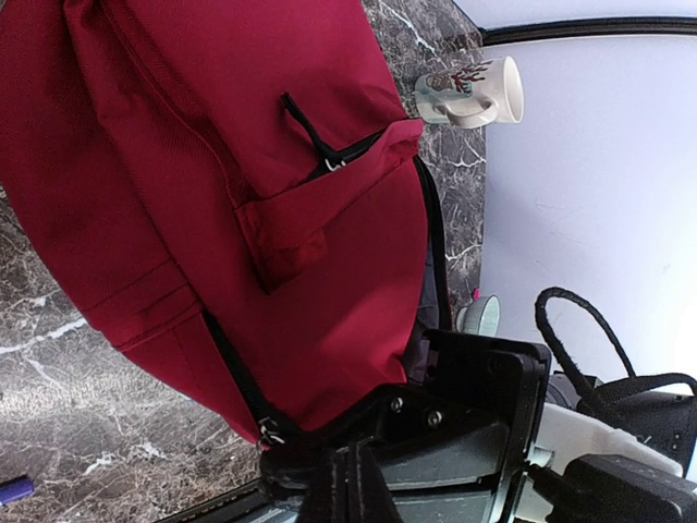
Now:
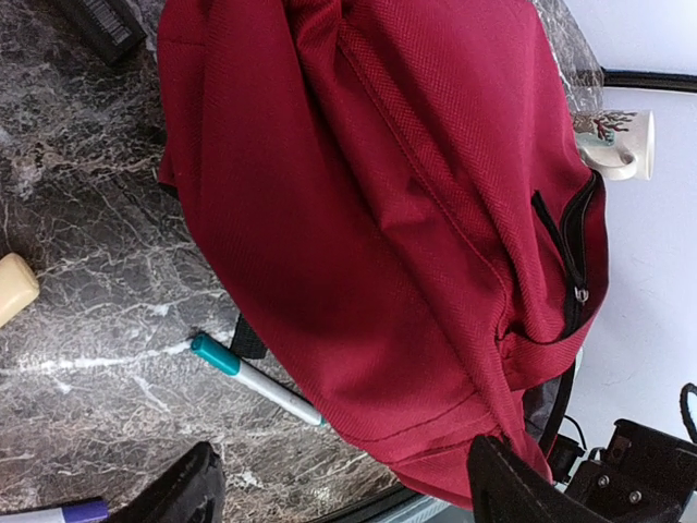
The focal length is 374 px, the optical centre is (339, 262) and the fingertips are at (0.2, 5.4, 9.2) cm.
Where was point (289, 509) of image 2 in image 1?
[201, 480]
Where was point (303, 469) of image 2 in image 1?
[201, 438]
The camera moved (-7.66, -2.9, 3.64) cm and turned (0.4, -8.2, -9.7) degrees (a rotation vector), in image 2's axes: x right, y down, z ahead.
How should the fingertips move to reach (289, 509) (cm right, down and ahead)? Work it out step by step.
Match in image 1: (201, 480)
Lens distortion: too large to triangulate
Estimated depth: about 27.6 cm
Right of the camera: about -4.4 cm
Down from the camera: about 21.5 cm
From the fingertips = (right, down, depth) - fingertips = (-4.4, 21.5, 27.6) - (0.2, 5.4, 9.2) = (-4.6, 16.1, 18.4) cm
If I closed now, would that point be between the fingertips? no
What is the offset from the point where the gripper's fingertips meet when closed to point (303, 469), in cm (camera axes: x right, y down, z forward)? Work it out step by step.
Match in image 1: (201, 438)
Lens distortion: too large to triangulate
Estimated depth: about 27.4 cm
Right of the camera: about -2.9 cm
Down from the camera: about 16.9 cm
From the fingertips = (right, down, depth) - fingertips = (-2.9, 16.9, 27.4) - (0.2, 5.4, 9.2) = (-3.1, 11.5, 18.2) cm
If I closed now, would that point be between the fingertips? no
